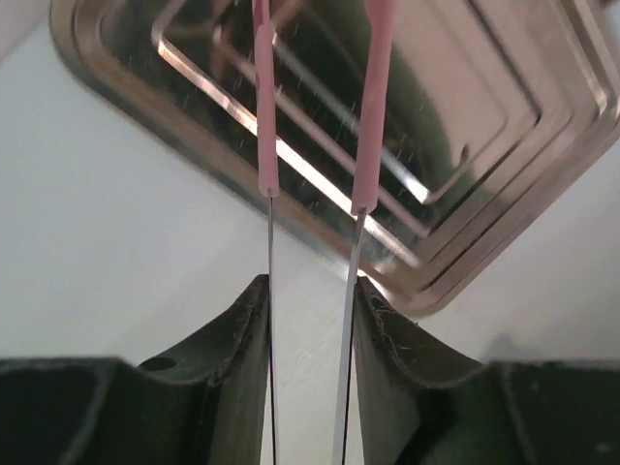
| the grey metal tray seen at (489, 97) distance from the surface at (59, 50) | 10.7in |
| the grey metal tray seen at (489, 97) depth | 11.8in |
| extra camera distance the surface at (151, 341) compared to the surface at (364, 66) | 2.0in |
